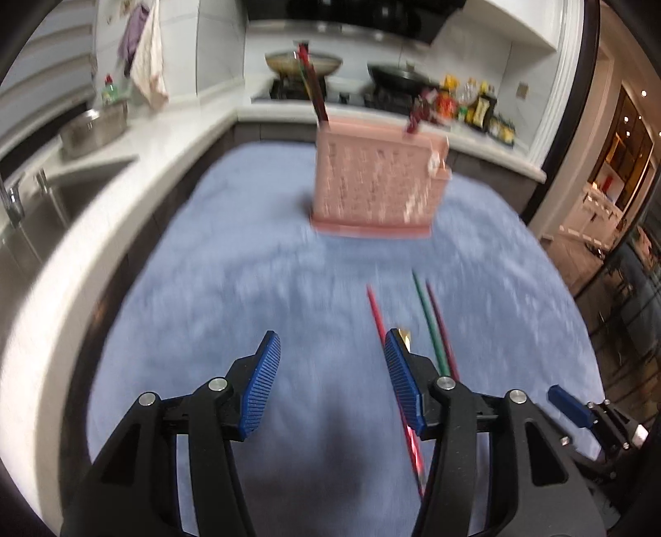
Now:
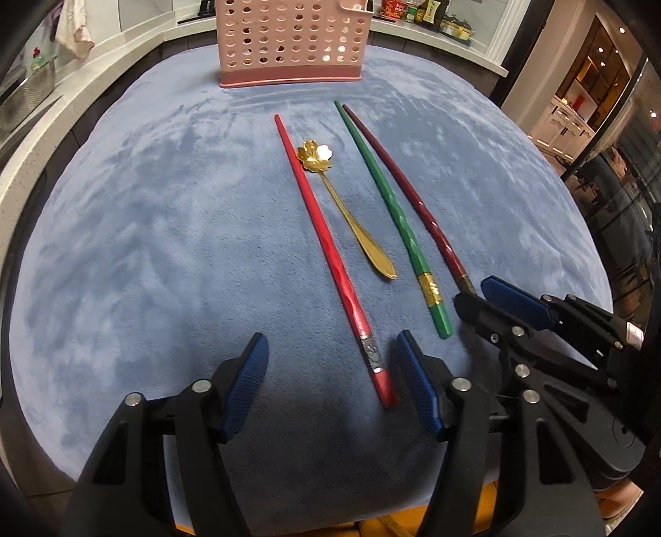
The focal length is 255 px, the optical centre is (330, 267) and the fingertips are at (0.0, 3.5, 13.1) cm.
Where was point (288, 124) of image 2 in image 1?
[378, 300]
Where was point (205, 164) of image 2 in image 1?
[316, 337]
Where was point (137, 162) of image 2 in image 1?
[250, 312]
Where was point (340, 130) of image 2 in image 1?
[417, 310]
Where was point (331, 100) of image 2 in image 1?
[410, 270]
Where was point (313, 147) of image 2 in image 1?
[402, 337]
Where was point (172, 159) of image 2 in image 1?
[285, 321]
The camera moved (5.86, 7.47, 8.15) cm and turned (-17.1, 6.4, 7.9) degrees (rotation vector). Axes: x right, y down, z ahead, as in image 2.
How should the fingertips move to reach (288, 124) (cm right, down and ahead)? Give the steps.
Match in image 1: (378, 300)
Lens distortion: too large to triangulate
Depth by eye ≈ 19.9 cm
Right of the camera ≈ -3.8 cm
Down from the camera ≈ -12.8 cm
From the fingertips = (right, down, depth) - fingertips = (-3.8, -12.8, 19.9) - (0.0, 3.5, 13.1) = (-3.8, -16.3, 6.8) cm
Between the fingers? no
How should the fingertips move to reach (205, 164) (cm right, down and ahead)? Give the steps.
Match in image 1: (316, 337)
Lens distortion: too large to triangulate
Depth by eye ≈ 16.5 cm
Right of the camera ≈ -9.5 cm
Down from the camera ≈ -7.8 cm
From the fingertips = (right, down, depth) - fingertips = (-9.5, -7.8, 16.5) - (0.0, 3.5, 13.1) = (-9.5, -11.3, 3.4) cm
Between the fingers? no
